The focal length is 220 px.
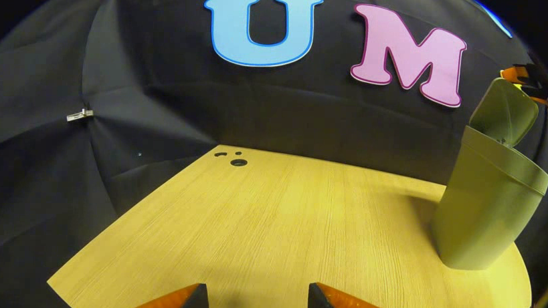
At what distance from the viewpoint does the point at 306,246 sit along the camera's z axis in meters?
0.339

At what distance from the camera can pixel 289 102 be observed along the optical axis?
0.615 meters

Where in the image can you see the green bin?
(484, 210)

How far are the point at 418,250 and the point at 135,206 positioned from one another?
627 mm

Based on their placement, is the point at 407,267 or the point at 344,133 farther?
the point at 344,133

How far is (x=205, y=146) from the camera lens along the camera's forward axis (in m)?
0.754

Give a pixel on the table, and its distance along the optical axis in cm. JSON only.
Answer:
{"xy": [287, 227], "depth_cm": 38.6}

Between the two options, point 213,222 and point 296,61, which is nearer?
point 213,222

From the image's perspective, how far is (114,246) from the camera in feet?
0.884

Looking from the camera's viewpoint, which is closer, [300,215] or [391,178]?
[300,215]

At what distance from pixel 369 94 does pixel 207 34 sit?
503mm

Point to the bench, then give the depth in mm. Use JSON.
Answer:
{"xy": [260, 234], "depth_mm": 362}

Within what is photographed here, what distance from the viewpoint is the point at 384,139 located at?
0.609m

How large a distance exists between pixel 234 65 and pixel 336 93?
0.302m

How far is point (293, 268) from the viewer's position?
0.285 metres

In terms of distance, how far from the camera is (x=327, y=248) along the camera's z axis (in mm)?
336

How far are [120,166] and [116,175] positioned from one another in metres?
0.041

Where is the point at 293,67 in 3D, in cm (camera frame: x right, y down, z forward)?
(5.6, -27.9, 55.4)

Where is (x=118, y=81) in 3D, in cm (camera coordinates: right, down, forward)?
(-50.9, -31.5, 55.1)

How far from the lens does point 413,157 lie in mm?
597
